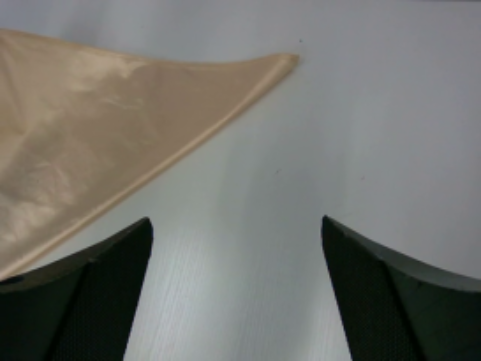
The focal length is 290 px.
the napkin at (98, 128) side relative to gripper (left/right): left
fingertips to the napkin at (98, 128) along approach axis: 278 mm
